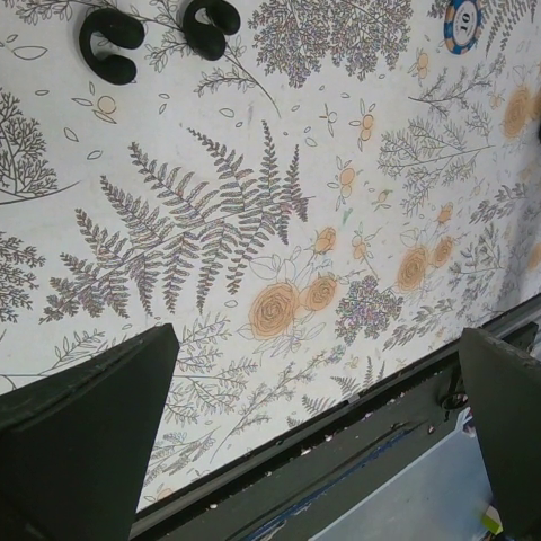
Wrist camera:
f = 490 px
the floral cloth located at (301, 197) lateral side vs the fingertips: Left.
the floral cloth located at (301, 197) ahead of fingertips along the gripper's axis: 0.14 metres.
